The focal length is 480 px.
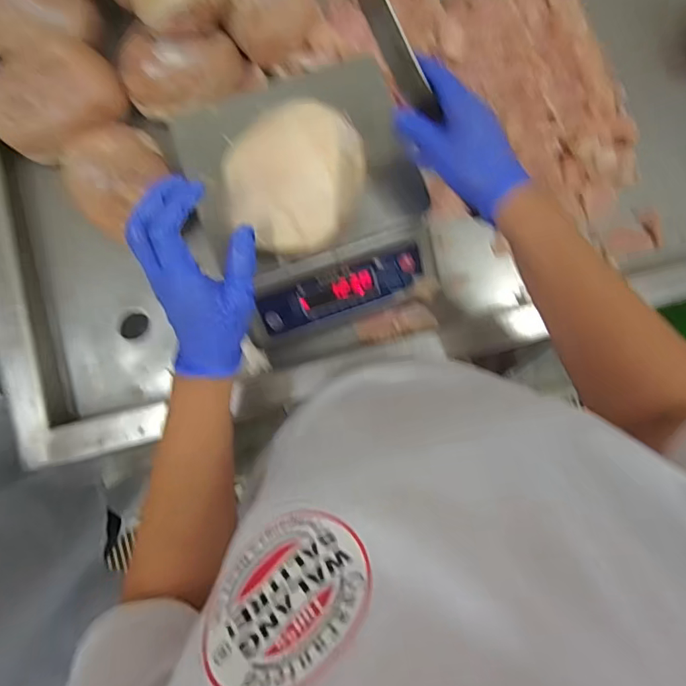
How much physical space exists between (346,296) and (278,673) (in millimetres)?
369

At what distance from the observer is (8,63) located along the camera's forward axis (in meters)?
0.526

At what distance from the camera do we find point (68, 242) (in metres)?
0.573

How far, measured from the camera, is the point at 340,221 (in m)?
0.406

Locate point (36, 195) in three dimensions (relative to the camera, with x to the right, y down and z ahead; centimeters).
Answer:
(-38.1, -18.9, 59.1)

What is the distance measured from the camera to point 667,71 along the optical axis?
0.618m

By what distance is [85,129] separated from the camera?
49.4 cm

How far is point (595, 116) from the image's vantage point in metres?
0.542

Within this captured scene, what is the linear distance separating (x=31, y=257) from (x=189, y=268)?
334 mm

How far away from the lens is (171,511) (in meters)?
0.384

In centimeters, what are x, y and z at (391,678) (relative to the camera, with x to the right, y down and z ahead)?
(1.8, 11.7, 19.0)

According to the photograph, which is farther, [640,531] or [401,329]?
[401,329]

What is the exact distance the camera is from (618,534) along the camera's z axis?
0.205 metres

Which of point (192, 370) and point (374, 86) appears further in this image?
point (374, 86)

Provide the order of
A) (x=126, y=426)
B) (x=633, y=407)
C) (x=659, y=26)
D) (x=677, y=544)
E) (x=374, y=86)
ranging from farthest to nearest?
(x=659, y=26) > (x=126, y=426) > (x=374, y=86) > (x=633, y=407) > (x=677, y=544)

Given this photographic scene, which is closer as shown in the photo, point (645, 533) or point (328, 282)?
point (645, 533)

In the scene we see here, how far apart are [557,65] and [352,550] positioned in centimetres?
57.9

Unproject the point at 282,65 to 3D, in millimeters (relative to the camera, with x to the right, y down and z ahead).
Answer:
(-76, -349, 560)

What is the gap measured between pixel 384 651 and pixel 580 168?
0.562 meters

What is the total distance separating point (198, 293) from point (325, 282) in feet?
0.619

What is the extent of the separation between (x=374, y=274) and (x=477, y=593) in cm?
36.9

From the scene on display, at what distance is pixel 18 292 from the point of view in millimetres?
533

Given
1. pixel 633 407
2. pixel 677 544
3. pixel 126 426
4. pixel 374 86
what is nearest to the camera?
pixel 677 544
